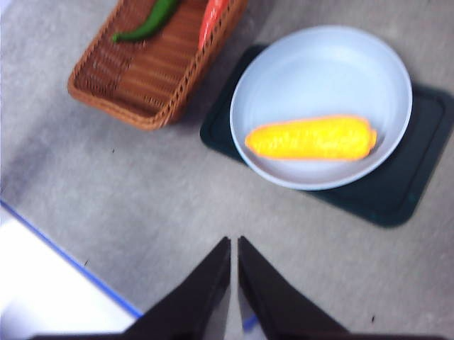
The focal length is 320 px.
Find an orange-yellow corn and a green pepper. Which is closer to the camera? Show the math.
Orange-yellow corn: pixel (312, 138), depth ≈ 33.3 cm
Green pepper: pixel (148, 22), depth ≈ 48.6 cm
Depths: 33.3 < 48.6
Closer: orange-yellow corn
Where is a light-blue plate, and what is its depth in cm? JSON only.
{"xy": [319, 64], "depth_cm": 40.4}
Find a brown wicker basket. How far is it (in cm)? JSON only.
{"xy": [141, 78], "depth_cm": 49.0}
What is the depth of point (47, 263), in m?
0.441
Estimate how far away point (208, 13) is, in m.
0.439
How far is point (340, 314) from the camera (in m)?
0.313
